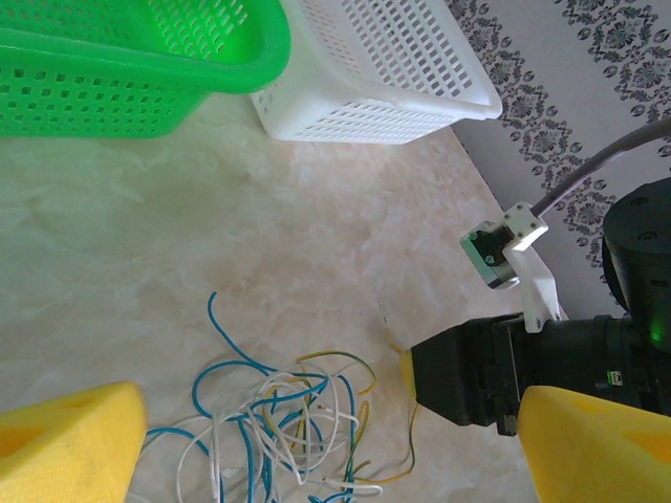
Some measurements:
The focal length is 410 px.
### Hit the green basket at (126, 94) sideways toward the nearest side edge of the frame. Which way is that, left or right?
Left

### Would a small pan to the right move the green basket at (126, 94) closer to the edge of the picture?
Yes

